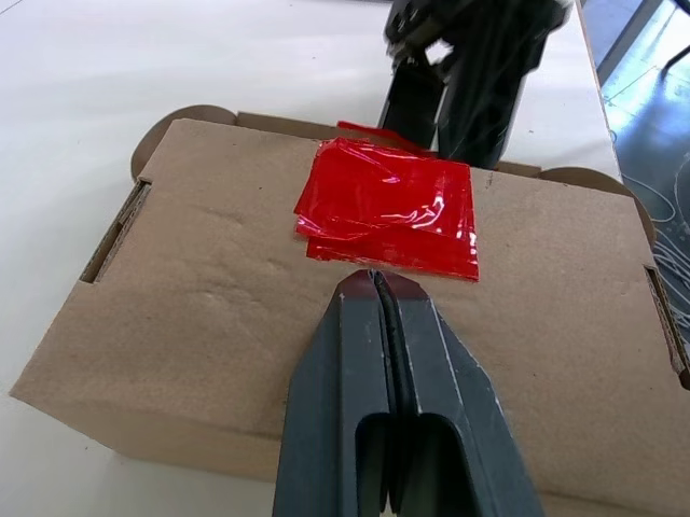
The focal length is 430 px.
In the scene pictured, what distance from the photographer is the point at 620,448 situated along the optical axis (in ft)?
0.288

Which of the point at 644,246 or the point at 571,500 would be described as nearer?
the point at 571,500

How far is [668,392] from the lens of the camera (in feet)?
0.315

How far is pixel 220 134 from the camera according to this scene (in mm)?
136

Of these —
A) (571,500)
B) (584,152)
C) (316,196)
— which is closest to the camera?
(571,500)

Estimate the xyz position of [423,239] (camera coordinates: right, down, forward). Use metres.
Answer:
(0.021, -0.005, 0.111)

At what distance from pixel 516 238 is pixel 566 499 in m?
0.064

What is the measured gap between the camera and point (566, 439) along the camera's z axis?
87 millimetres

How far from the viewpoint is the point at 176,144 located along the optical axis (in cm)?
13.2

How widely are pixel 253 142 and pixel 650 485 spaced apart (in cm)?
13.2

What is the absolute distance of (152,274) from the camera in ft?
0.331

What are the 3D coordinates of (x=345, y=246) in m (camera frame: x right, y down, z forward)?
(0.000, -0.004, 0.109)

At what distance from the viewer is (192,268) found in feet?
0.337

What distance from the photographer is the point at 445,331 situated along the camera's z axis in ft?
0.237

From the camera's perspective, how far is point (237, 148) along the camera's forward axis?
0.433ft

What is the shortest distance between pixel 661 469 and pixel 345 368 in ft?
0.245

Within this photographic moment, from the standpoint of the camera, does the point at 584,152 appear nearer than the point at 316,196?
No

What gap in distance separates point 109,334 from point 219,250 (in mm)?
31

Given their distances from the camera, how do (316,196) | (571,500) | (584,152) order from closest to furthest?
(571,500) → (316,196) → (584,152)

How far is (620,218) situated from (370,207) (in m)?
0.078

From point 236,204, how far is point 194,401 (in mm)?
54

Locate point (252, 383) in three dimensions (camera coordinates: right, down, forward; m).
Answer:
(-0.019, 0.026, 0.088)

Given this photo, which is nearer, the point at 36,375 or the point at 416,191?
the point at 36,375
